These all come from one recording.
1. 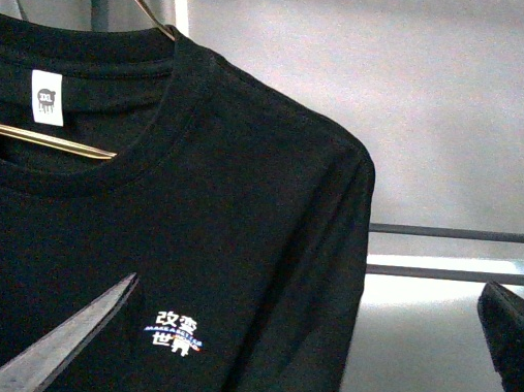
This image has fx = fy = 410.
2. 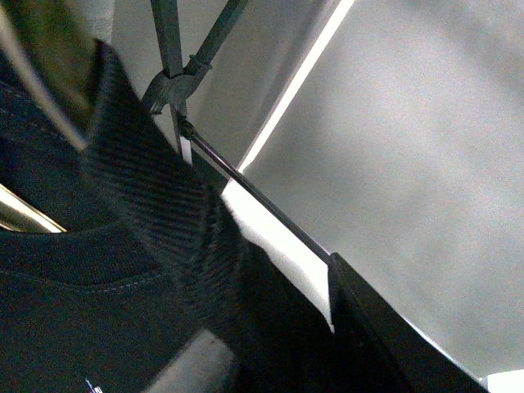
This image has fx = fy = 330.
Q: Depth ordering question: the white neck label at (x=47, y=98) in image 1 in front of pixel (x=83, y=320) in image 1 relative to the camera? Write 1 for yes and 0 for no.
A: 0
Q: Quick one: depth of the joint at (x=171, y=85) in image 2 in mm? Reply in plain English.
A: Around 704 mm.
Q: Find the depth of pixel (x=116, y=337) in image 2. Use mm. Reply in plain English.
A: Estimated at 117 mm.
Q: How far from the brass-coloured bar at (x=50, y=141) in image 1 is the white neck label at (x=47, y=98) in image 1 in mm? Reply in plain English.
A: About 26 mm apart.
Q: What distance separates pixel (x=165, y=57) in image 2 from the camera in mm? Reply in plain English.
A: Roughly 630 mm.
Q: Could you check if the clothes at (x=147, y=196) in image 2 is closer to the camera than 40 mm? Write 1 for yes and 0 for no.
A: 0
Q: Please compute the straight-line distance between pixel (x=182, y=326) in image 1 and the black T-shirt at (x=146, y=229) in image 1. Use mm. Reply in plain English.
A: ~69 mm
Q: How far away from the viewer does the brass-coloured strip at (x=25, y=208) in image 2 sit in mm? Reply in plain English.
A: About 115 mm.
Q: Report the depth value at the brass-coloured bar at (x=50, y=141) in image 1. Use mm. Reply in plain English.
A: That's 258 mm.
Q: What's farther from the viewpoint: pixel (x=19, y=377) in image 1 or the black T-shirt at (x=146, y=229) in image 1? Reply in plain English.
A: The black T-shirt at (x=146, y=229) in image 1 is the more distant one.
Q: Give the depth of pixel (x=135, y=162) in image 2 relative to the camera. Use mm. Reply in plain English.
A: Its depth is about 69 mm.
